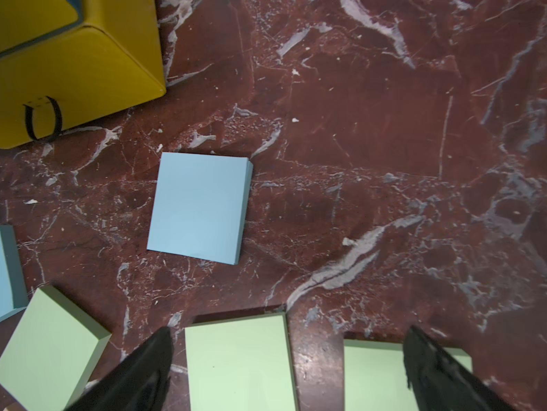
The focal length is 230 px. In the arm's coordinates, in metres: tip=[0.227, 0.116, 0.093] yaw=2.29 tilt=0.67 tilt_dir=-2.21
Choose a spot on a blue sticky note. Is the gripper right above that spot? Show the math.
Blue sticky note: pixel (196, 226)
Spot straight below the gripper: (306, 298)
Error right in the picture ~ -0.086 m
Error up in the picture ~ 0.051 m
Picture right, in the arm's axes = (cos(yaw), sin(yaw)) = (cos(2.29), sin(2.29)) = (-0.659, 0.752)
Picture up, in the arm's axes = (-sin(yaw), cos(yaw)) = (-0.752, -0.659)
Move = error right * picture right + error up * picture up = -0.086 * (-0.659, 0.752) + 0.051 * (-0.752, -0.659) = (0.018, -0.098) m
New position = tip + move = (0.227, 0.116) + (0.018, -0.098) = (0.245, 0.018) m
Distance to move = sqrt(0.018**2 + (-0.098)**2) = 0.100 m
Lined up (within 0.02 m)? 0.100 >= 0.02, so no
